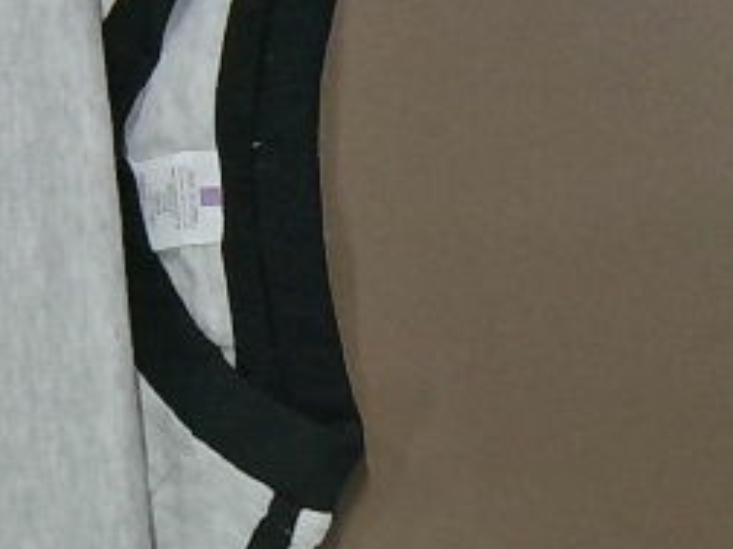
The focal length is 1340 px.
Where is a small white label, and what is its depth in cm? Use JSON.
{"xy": [181, 193], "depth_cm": 36.0}
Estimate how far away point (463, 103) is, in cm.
34.8
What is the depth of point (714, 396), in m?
0.33
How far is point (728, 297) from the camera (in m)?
0.33
